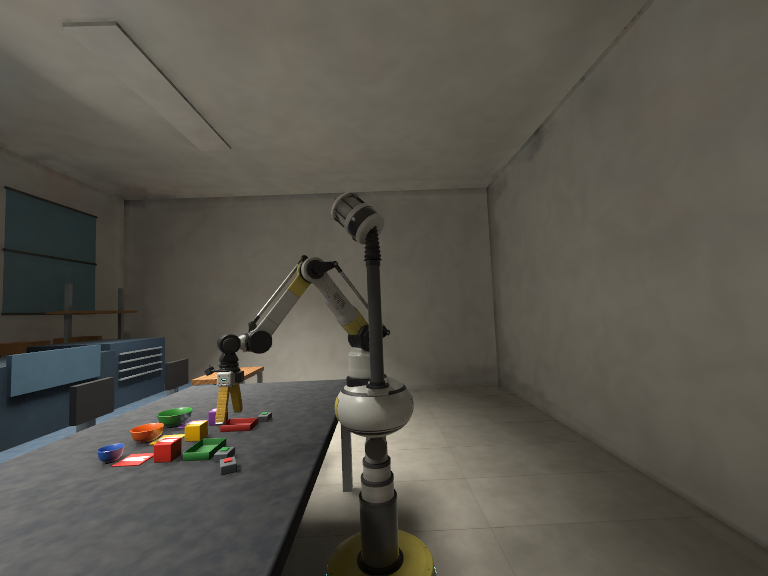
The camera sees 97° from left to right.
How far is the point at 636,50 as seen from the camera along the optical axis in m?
2.513

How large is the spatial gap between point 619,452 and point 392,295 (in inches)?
142.54

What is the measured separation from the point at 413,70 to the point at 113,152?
372.3cm

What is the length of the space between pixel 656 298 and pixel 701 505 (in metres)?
1.317

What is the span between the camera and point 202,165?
4576mm

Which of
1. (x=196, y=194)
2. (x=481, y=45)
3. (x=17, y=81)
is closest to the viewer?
(x=481, y=45)

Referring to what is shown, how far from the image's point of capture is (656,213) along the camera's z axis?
7.848 ft

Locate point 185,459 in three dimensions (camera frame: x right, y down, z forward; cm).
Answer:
(-72.2, 62.4, 124.3)

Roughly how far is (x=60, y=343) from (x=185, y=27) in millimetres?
3723

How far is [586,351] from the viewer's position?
3.272 m

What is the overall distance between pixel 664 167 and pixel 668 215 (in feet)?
1.078

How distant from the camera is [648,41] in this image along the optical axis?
2.402m

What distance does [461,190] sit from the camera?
19.228 ft

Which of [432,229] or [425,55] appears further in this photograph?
[432,229]

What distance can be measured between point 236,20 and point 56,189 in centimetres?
404.3

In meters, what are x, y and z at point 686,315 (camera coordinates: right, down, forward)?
(1.937, 0.176, 2.190)

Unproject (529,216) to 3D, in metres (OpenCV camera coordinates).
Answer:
(1.860, -0.914, 4.372)

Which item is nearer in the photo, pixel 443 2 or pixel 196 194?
pixel 443 2

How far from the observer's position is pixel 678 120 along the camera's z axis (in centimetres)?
219.1

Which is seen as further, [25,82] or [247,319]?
[247,319]

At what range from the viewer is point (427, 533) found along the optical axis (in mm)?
2011

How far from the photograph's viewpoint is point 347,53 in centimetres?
269.7

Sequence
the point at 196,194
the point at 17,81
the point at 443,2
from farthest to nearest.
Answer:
the point at 196,194 > the point at 17,81 > the point at 443,2
